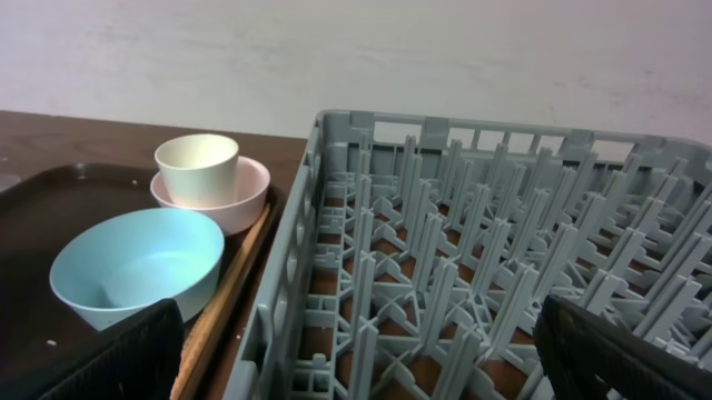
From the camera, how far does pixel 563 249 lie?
0.278 metres

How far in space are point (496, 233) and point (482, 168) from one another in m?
0.159

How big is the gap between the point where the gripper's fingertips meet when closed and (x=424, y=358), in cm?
19.2

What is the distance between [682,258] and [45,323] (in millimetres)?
497

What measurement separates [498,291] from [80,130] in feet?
2.140

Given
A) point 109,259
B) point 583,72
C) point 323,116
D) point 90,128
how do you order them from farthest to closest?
1. point 90,128
2. point 583,72
3. point 323,116
4. point 109,259

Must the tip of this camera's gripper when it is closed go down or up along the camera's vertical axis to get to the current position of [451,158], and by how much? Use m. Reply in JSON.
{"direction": "up", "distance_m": 0.082}

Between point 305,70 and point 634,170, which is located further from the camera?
point 305,70

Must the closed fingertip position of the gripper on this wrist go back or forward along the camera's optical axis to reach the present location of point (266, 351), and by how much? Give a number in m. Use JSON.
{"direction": "forward", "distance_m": 0.077}

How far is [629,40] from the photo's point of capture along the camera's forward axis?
49.3 centimetres

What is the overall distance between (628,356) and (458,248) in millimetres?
294

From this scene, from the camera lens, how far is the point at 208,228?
12.54 inches

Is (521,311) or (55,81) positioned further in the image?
(55,81)

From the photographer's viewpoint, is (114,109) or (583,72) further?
(114,109)

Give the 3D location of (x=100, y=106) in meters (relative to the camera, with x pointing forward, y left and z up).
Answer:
(0.601, 0.424, 0.156)

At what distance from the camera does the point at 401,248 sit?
1.214 ft

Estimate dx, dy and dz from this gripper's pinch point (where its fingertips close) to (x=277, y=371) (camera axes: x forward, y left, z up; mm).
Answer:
(98, 40, -58)

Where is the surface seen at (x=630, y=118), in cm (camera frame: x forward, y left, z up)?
(54.6, -42.4, 12.3)

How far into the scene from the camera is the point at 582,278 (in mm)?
342

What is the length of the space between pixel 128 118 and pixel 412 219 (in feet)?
1.718

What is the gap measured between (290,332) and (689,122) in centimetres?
66.3

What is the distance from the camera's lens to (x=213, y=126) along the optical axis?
605mm

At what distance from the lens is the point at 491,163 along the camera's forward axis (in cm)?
42.5

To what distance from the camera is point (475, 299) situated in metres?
0.314

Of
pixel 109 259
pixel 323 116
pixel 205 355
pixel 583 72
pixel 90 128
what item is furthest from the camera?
pixel 90 128

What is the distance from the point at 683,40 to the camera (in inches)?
19.22

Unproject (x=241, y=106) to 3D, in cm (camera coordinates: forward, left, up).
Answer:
(58.3, 17.9, 15.0)
